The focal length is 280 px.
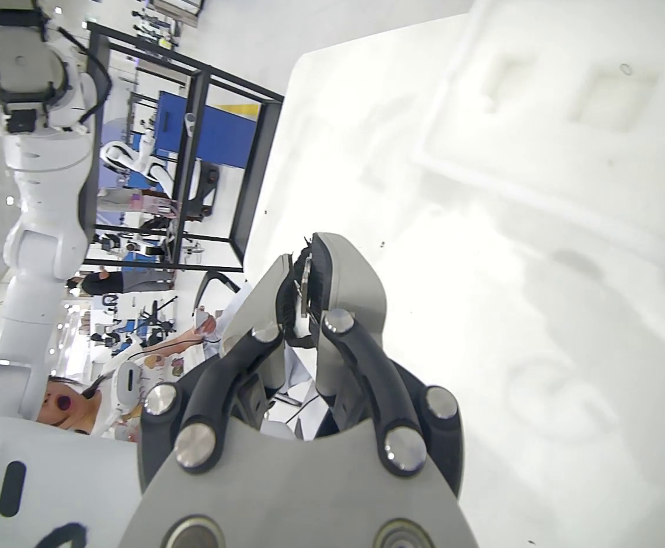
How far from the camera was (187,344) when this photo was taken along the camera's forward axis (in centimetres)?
99.2

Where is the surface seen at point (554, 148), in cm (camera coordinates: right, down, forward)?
(18.6, -10.4, 22.8)

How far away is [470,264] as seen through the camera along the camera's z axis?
31.9 cm

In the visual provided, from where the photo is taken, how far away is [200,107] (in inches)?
34.87

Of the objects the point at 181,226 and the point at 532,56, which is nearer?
the point at 532,56

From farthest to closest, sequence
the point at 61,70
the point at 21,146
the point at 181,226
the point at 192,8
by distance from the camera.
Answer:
1. the point at 192,8
2. the point at 181,226
3. the point at 21,146
4. the point at 61,70

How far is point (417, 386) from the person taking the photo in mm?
77

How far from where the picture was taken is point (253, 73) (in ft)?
8.138

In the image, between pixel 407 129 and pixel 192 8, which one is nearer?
pixel 407 129

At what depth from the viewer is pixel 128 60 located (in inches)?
145.89

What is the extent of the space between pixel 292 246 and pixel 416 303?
0.339m

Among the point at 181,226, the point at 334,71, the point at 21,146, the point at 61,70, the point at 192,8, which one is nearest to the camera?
the point at 61,70

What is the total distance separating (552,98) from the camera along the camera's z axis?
0.748 ft

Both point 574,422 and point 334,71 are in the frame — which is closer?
point 574,422

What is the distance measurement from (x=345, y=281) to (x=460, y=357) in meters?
0.291

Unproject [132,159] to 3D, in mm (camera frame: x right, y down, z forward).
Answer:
(-2024, -1145, 2509)

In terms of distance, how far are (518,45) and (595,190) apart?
0.527 feet

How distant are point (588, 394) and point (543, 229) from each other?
14.7cm

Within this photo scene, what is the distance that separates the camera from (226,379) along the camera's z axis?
0.236ft

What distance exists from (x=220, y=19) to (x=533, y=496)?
5493mm

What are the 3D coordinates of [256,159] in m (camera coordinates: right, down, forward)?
(-0.390, -0.572, 1.326)

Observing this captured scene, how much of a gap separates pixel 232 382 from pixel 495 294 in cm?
29.9

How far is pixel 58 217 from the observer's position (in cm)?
43.9
